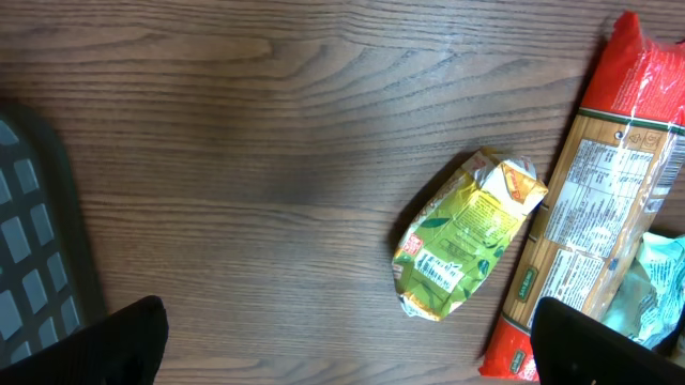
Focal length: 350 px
distance camera the green packet seen at <465, 226>
[mm]
Answer:
244
lateral delta fingertips to the green packet seen at <465, 226>
[mm] Use signs: + is right.
Answer:
+85
Say whether the barcode seen at <443, 273> is less than 300 mm from the pincer tips. Write 1 for yes and 0 for no.
Answer:
1
